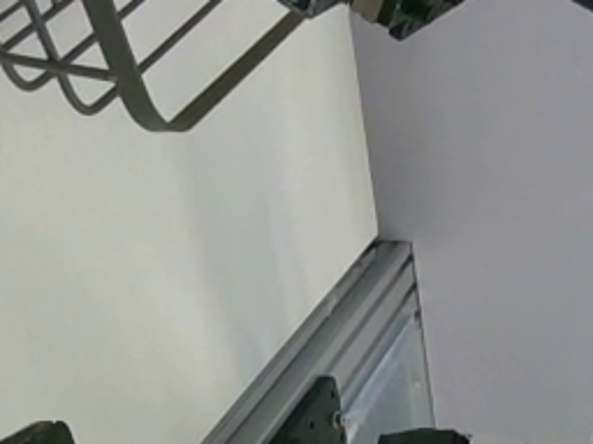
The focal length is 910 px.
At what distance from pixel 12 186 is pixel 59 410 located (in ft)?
0.350

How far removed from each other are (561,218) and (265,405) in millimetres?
326

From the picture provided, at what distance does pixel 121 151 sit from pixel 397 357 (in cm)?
43.1

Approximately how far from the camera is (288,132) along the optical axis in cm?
62.9

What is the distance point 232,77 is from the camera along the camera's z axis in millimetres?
339

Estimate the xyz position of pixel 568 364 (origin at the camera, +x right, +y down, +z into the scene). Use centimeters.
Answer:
(25.5, 13.3, 83.2)

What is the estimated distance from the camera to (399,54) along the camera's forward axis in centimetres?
77.9

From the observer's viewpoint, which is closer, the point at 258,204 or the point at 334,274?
the point at 258,204

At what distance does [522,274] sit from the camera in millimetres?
814

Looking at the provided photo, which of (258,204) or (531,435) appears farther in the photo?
(531,435)

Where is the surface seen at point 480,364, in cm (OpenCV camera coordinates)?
(18.0, 13.9, 87.0)

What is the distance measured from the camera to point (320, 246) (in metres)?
0.681

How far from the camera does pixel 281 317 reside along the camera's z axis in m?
0.625

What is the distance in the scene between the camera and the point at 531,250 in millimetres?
800

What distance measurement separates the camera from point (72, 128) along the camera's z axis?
16.91 inches

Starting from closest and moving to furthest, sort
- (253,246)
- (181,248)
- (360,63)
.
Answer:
(181,248), (253,246), (360,63)

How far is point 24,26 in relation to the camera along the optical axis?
40.1 centimetres

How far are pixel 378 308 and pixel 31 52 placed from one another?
1.446ft

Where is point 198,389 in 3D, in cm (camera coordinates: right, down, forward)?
(-5.8, 9.9, 52.7)

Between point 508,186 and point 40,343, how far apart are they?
0.488 m

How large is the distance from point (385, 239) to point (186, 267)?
1.206ft

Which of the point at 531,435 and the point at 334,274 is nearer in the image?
the point at 334,274

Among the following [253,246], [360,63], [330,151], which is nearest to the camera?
[253,246]
